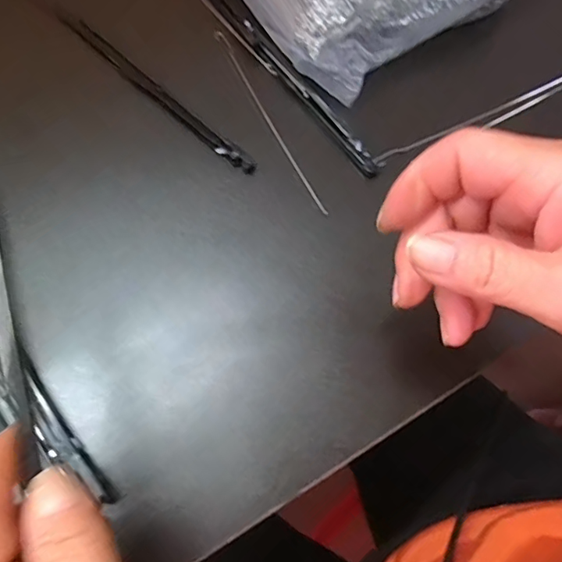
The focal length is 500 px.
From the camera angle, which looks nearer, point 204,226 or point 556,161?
point 556,161

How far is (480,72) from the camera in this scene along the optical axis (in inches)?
17.56

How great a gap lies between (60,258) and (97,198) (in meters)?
0.044

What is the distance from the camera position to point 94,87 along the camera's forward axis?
33.9 centimetres

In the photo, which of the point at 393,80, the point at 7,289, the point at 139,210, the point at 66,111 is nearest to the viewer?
the point at 7,289

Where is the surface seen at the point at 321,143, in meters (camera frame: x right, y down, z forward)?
(0.026, -0.089, 0.326)

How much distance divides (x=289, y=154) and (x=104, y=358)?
0.552 ft

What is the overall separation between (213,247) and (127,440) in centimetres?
11.6

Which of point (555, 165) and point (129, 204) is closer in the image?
point (555, 165)

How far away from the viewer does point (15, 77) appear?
34.4cm

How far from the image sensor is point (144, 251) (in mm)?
290

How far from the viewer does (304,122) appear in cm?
33.3

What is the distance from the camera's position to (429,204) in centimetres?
20.1

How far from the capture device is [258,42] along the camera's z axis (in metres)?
0.350

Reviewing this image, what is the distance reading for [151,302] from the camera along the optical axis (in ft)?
0.933

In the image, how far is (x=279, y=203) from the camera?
0.309 meters

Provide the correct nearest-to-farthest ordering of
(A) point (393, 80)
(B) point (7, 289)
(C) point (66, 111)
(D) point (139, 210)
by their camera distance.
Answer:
(B) point (7, 289) < (D) point (139, 210) < (C) point (66, 111) < (A) point (393, 80)

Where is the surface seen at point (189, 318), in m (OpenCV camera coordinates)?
(-0.052, 0.021, 0.286)

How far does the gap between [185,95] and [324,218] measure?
13.0 centimetres

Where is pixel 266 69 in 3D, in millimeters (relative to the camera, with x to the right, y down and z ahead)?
(-10, -147, 350)

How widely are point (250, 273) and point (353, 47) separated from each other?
0.507 ft

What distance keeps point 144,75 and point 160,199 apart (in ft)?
0.339

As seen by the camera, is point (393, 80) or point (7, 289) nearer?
point (7, 289)
